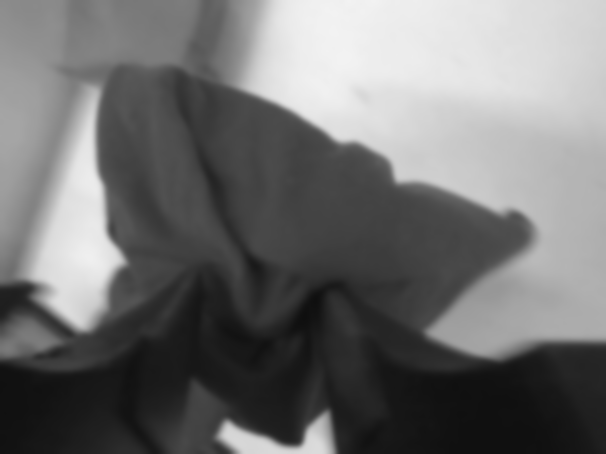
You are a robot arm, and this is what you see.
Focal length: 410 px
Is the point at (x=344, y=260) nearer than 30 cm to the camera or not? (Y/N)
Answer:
Y.
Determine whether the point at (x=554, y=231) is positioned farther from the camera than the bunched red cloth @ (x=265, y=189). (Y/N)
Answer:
Y.
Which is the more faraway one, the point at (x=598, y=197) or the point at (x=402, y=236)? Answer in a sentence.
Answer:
Between the point at (x=402, y=236) and the point at (x=598, y=197), the one that lies farther from the camera is the point at (x=598, y=197).
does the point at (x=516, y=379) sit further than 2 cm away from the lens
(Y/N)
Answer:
Y.
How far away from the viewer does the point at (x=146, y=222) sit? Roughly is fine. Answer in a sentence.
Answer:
From where the picture was taken, the point at (x=146, y=222) is about 14 cm away.
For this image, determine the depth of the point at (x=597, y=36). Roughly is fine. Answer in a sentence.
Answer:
The range from the camera to the point at (x=597, y=36) is 38 cm.
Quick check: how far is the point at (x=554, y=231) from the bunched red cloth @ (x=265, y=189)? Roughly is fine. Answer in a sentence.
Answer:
The vector from the point at (x=554, y=231) to the bunched red cloth @ (x=265, y=189) has a length of 33 cm.
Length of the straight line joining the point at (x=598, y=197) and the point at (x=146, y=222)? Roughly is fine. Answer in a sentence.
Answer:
Between the point at (x=598, y=197) and the point at (x=146, y=222), the distance is 38 cm.
